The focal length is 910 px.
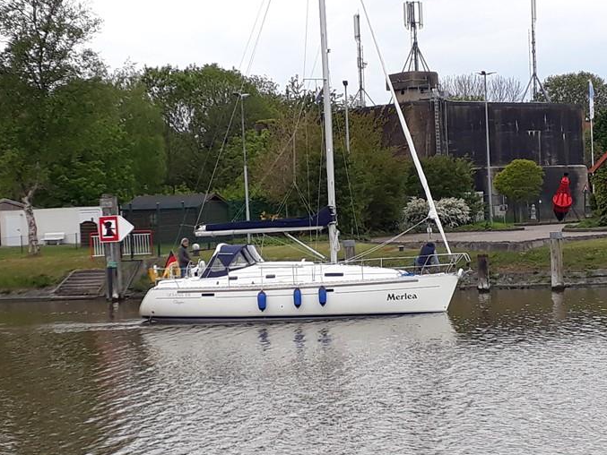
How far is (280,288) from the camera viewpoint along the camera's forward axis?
28.5m

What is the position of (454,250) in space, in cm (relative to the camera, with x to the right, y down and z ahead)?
(635, 96, 3844)

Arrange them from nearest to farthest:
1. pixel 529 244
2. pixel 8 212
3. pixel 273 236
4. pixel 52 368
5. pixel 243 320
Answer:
pixel 52 368, pixel 243 320, pixel 529 244, pixel 273 236, pixel 8 212

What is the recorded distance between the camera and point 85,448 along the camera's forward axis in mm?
16128

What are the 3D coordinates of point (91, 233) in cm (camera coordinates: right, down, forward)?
(-1161, 32, 4972)

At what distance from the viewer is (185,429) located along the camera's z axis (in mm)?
17028

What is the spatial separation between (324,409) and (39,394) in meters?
6.91

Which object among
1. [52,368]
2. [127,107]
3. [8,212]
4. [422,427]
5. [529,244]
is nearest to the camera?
[422,427]

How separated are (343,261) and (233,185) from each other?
3889cm

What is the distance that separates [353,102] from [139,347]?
5132 centimetres

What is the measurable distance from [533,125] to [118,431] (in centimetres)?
6315

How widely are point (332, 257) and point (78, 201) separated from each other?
129ft

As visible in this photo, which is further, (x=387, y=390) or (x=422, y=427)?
(x=387, y=390)

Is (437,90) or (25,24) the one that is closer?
(25,24)

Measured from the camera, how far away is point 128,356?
81.2 feet

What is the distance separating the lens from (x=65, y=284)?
39.8 meters

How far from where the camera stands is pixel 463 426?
16.3m

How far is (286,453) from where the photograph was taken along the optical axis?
1533 centimetres

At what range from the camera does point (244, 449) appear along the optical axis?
51.3ft

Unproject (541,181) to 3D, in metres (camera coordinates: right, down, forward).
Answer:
(17.38, -3.38, 66.73)

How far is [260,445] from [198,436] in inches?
52.6

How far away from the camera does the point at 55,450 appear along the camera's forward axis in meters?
16.1

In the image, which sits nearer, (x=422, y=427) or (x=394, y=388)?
(x=422, y=427)
